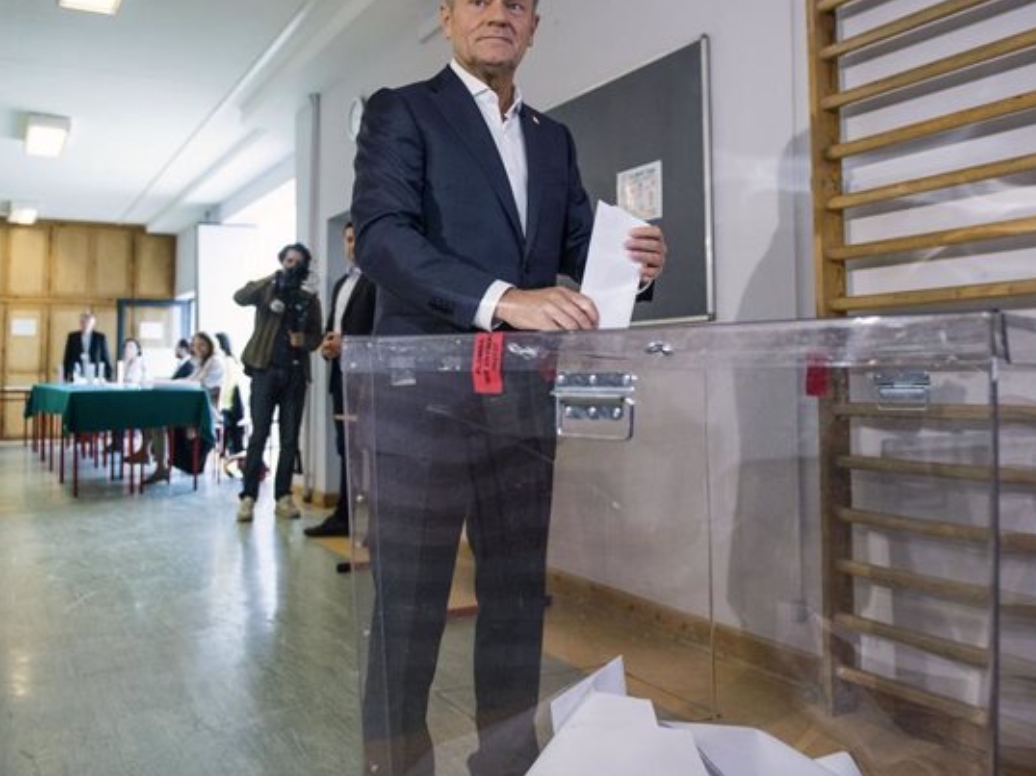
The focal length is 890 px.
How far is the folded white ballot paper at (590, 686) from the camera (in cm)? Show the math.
Opposite edges: (549, 714), (625, 673)
Real size: about 8.1 cm
Size in pixels = sqrt((625 - 549)^2 + (714 - 673)^2) = 86 px
Distance from the camera = focal length * real size / size in pixels = 890 * 8.1 / 86 = 83.8 cm
